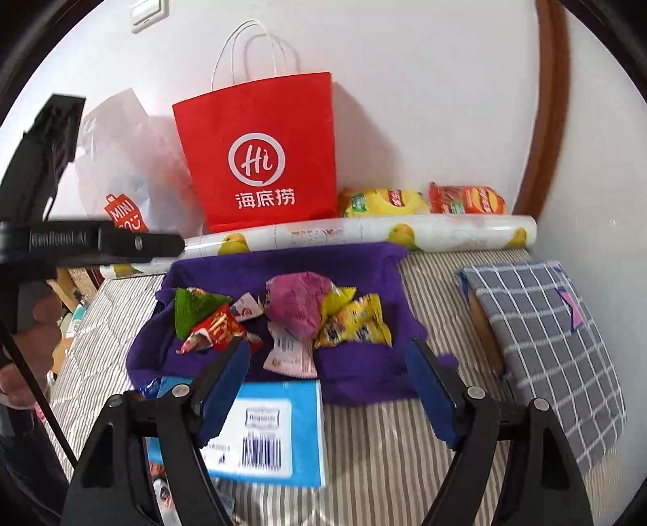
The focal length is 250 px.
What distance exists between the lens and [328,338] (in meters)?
0.261

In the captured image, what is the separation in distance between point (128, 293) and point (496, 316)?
1.893 feet

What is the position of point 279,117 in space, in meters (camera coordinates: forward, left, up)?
(0.275, 0.064, 0.206)

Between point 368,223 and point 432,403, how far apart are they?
297mm

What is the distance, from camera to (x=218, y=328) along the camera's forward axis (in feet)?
0.841

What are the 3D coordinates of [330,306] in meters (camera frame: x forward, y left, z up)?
(0.262, -0.002, -0.033)

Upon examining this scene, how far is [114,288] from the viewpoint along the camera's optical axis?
362 mm

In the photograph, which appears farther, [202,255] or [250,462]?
[202,255]

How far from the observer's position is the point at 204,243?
13.68 inches

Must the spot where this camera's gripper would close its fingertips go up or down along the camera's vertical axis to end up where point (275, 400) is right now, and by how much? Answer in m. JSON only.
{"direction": "down", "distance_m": 0.061}

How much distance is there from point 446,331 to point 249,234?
0.300m

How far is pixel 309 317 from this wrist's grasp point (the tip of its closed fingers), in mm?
91

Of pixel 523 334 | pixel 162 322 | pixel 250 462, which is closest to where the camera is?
pixel 250 462

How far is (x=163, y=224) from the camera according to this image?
0.351m

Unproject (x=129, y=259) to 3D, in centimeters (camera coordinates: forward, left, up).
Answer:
(11.0, 11.5, 0.9)

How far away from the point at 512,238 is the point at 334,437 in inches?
16.56

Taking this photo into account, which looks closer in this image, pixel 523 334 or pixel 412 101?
pixel 523 334

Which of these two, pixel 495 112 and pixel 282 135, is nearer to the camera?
pixel 282 135

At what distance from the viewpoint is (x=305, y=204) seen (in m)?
0.369

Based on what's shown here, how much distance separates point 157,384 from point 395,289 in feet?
0.958

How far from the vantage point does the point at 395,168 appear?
44.4 centimetres

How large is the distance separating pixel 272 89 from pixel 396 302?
0.311 meters

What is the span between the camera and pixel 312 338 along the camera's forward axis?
10.27 inches

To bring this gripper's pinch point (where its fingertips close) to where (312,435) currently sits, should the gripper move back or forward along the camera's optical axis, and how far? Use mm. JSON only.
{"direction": "forward", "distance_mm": 26}

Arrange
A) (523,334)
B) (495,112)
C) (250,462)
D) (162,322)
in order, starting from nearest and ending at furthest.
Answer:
1. (250,462)
2. (523,334)
3. (162,322)
4. (495,112)

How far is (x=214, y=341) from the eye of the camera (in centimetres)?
25.1

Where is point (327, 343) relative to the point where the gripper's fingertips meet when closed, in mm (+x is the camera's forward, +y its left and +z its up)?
(132, 2, -37)
